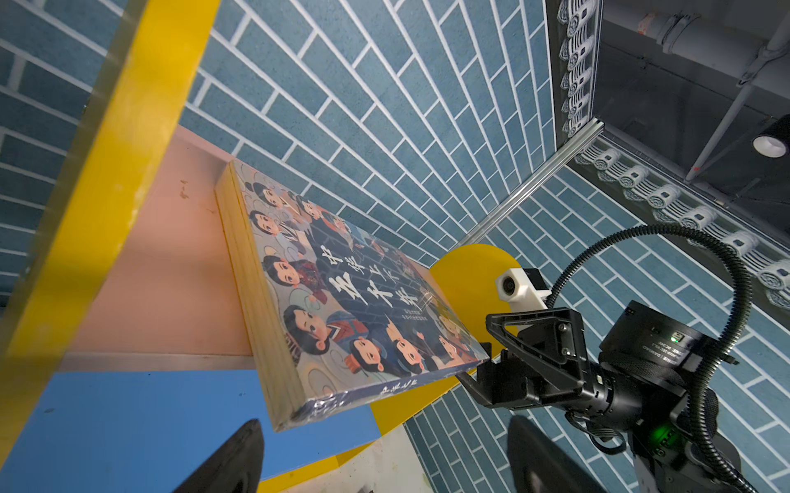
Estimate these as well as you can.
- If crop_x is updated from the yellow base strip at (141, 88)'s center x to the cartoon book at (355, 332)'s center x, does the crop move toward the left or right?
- right
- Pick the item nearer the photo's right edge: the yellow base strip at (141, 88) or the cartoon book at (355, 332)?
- the cartoon book
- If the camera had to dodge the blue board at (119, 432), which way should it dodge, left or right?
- right
